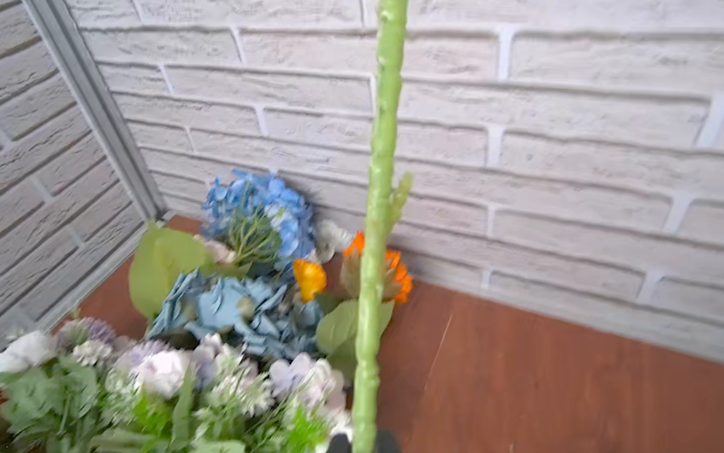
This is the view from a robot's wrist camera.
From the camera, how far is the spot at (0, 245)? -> Depth: 60 centimetres.
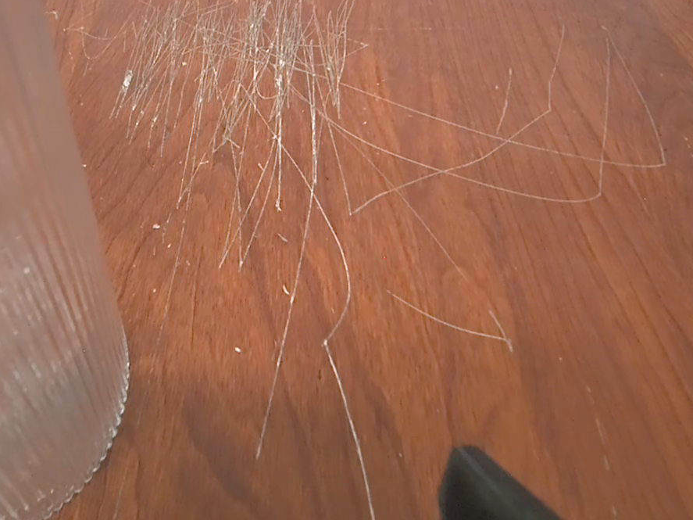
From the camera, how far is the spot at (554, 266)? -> Depth: 25 centimetres.
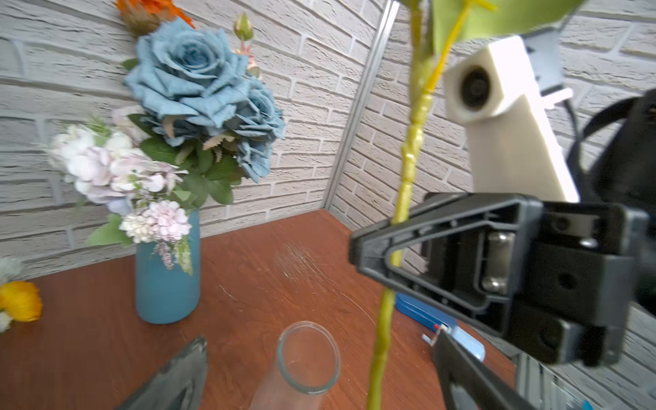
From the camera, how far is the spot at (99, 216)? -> Depth: 45 centimetres.
